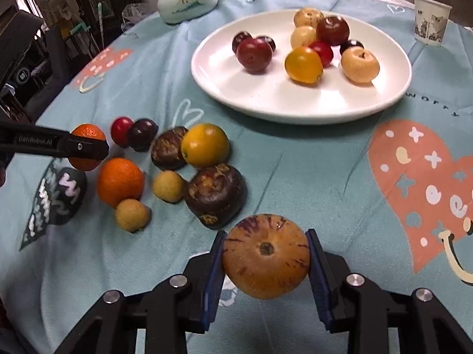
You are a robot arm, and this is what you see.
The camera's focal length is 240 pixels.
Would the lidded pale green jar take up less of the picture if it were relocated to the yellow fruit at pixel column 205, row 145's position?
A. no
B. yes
A
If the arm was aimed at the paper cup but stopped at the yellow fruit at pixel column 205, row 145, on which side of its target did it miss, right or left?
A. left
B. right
A
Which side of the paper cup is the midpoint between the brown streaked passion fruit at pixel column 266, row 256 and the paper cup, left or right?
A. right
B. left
B
